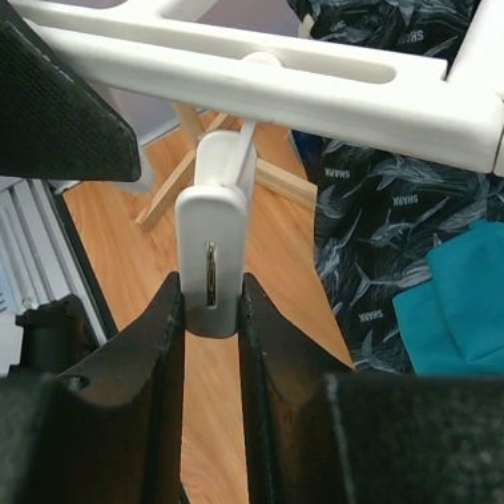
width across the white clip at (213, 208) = 16 mm.
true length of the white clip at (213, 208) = 52 mm.
